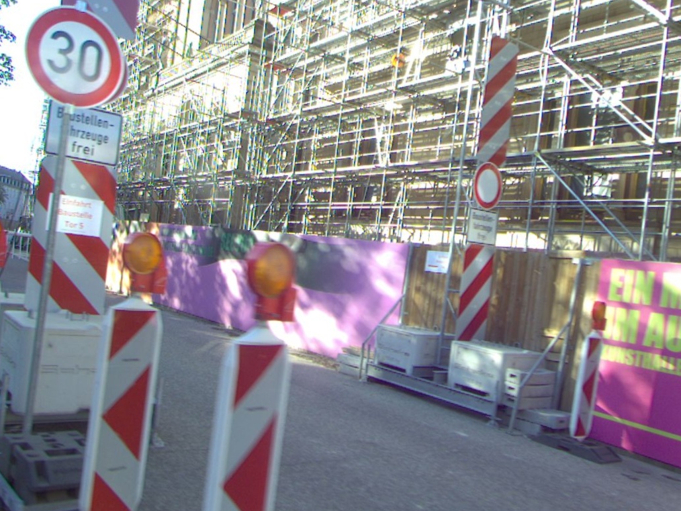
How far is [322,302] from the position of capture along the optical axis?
444 inches

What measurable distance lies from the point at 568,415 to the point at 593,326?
41.0 inches

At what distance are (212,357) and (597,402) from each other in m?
5.32

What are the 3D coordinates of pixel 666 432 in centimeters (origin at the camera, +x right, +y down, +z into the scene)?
(332, 174, 652)

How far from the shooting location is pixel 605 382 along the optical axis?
7107mm

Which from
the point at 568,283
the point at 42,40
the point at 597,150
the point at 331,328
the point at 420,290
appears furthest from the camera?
the point at 597,150

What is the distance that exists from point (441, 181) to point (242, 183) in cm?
707

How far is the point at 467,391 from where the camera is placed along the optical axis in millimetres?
7840

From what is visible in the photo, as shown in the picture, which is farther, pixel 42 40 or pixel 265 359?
pixel 265 359

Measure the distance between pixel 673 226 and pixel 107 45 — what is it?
12.3m

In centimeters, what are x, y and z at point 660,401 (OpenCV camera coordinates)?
(330, 145, 661)

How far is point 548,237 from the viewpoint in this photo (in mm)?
15763

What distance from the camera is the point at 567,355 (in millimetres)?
7598

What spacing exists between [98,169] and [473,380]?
484 centimetres

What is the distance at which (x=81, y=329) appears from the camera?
4.76 meters

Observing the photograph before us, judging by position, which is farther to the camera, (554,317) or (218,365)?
(218,365)

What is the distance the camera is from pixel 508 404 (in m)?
7.34

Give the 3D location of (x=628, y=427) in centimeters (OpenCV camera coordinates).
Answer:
(309, 178, 687)

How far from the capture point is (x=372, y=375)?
29.7 ft

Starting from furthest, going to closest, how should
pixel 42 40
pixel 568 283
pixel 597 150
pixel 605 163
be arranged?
pixel 605 163 > pixel 597 150 > pixel 568 283 > pixel 42 40

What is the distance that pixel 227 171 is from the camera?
25994 millimetres

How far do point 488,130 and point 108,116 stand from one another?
4973 mm

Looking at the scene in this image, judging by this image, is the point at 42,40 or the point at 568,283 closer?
the point at 42,40
